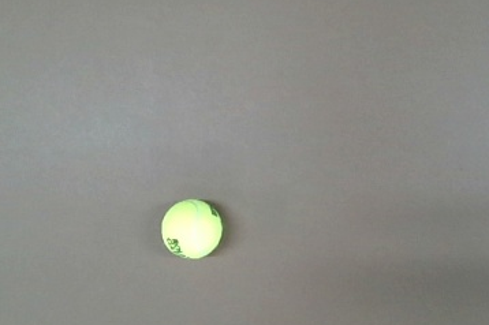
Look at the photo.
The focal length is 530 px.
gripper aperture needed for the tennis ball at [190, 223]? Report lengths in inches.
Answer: 2.6 inches
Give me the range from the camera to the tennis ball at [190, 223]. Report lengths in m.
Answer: 0.587 meters
